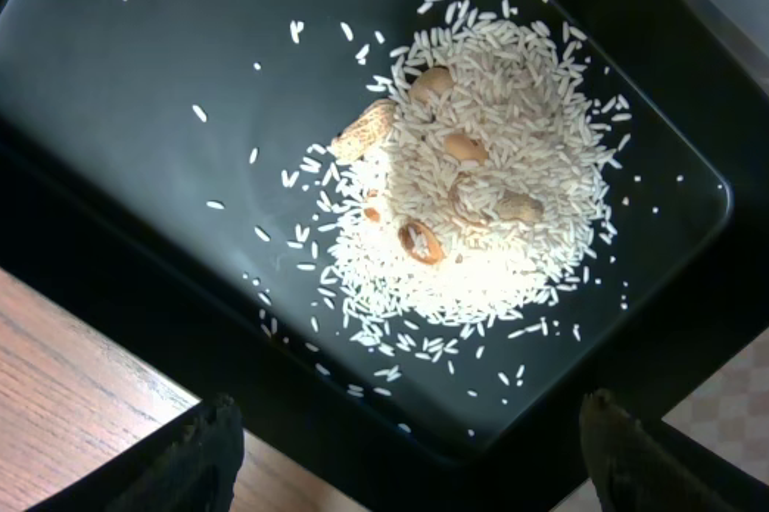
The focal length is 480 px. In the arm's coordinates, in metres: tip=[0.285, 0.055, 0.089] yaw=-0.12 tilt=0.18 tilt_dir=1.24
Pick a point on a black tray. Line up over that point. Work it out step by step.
Black tray: pixel (11, 215)
Spot straight below the gripper: (397, 269)
Gap right in the image ≈ -0.130 m
Gap up in the image ≈ 0.025 m
Image right, in the arm's axes = (cos(yaw), sin(yaw)) = (cos(-0.12), sin(-0.12)) = (0.993, -0.120)
Image up, in the arm's axes = (-sin(yaw), cos(yaw)) = (0.120, 0.993)
Move = gap right × image right + gap up × image up = -0.130 × (0.993, -0.120) + 0.025 × (0.120, 0.993) = (-0.126, 0.040) m
New position = tip + move = (0.285, 0.055) + (-0.126, 0.040) = (0.159, 0.095) m
Length of the move = √((-0.126)² + 0.040²) = 0.132 m
Already lined up (within 0.02 m)? 0.132 ≥ 0.02, so no
